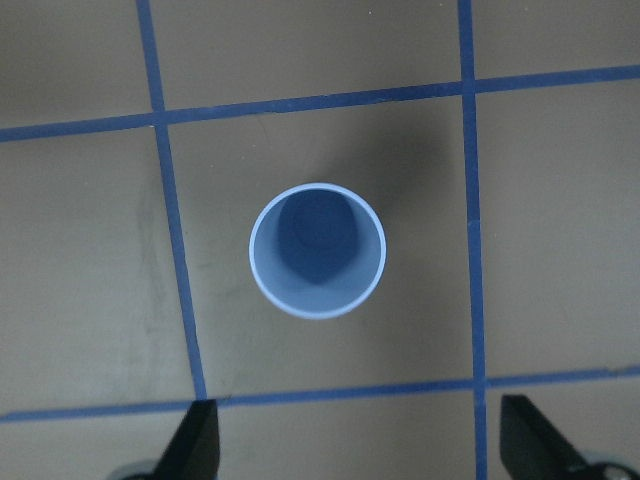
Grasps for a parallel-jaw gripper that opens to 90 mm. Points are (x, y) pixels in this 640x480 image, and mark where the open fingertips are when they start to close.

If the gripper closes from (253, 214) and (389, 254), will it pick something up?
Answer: Yes

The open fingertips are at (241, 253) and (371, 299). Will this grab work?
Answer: Yes

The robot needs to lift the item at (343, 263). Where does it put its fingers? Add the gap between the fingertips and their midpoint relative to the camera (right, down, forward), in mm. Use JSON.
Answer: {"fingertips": [[249, 231], [388, 257]], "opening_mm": 90, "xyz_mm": [-5, 5, 294]}

